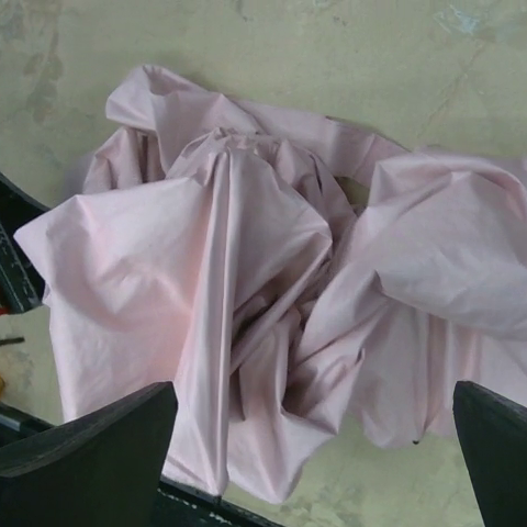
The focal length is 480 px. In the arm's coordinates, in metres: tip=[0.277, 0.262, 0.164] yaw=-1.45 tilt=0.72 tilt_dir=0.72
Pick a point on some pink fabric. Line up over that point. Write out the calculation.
Pink fabric: at (515, 277)
Spot straight below the gripper: (401, 313)
Error right in the picture ≈ 0.053 m
Error up in the picture ≈ 0.028 m
Picture right, in the arm's axes = (cos(yaw), sin(yaw)) = (cos(-1.45), sin(-1.45)) = (0.121, -0.993)
Picture up, in the arm's axes = (-sin(yaw), cos(yaw)) = (0.993, 0.121)
Move = error right × picture right + error up × picture up = 0.053 × (0.121, -0.993) + 0.028 × (0.993, 0.121) = (0.034, -0.049) m
Goal = tip + move = (0.277, 0.262) + (0.034, -0.049) = (0.311, 0.213) m
Distance to move = √(0.034² + (-0.049)²) = 0.060 m
Lined up to begin with (within 0.02 m)? 0.060 ≥ 0.02, so no
